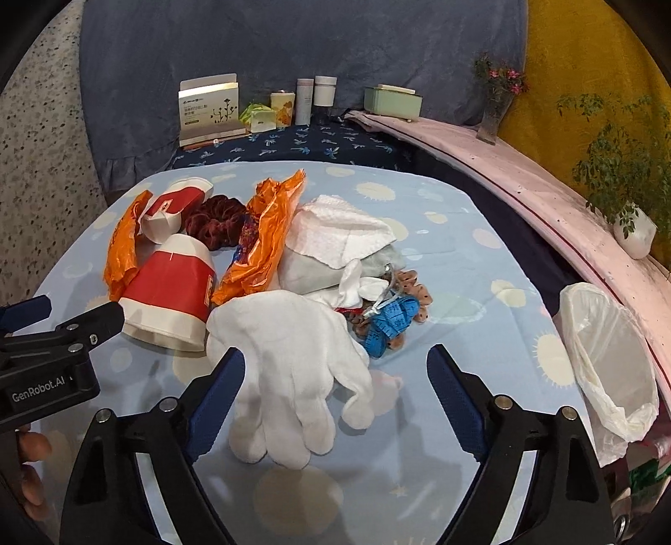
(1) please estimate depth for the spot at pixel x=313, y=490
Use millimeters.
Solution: About 112 millimeters
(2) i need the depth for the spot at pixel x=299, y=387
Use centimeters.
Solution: About 13.5 centimeters
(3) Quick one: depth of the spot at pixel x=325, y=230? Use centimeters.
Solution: About 20.4 centimeters
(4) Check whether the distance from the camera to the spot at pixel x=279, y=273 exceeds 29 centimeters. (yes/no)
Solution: No
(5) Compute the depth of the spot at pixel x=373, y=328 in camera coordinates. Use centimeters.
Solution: About 17.4 centimeters
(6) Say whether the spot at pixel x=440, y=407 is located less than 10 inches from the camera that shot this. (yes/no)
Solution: Yes
